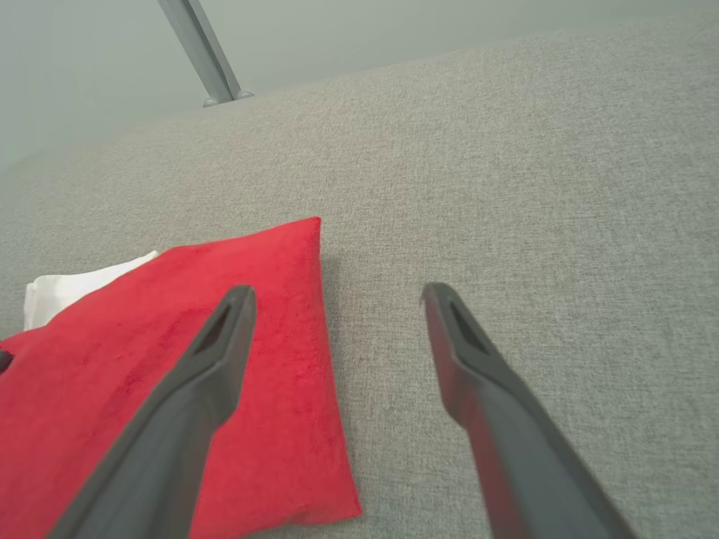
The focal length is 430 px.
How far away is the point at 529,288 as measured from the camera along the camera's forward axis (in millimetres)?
196

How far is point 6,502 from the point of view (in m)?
0.172

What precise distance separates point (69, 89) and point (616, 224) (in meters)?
0.996

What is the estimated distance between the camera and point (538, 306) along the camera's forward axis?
7.49 inches

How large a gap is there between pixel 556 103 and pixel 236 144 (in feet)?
0.784

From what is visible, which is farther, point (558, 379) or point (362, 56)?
point (362, 56)

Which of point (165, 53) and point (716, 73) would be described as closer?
point (716, 73)

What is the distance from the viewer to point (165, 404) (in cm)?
7.2

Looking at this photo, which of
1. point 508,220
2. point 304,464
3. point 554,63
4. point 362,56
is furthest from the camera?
point 362,56

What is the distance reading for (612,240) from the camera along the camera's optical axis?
0.652 feet

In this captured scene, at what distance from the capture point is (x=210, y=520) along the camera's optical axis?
16.3 cm

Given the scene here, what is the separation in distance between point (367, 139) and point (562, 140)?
122 mm

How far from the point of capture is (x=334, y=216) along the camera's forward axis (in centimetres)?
25.6

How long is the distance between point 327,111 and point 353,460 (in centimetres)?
26.7

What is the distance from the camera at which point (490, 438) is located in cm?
7.3

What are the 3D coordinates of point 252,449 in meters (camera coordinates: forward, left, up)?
(0.170, 0.042, -0.072)

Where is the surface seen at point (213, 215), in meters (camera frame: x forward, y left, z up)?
(0.292, 0.101, 0.038)

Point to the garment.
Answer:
(71, 422)
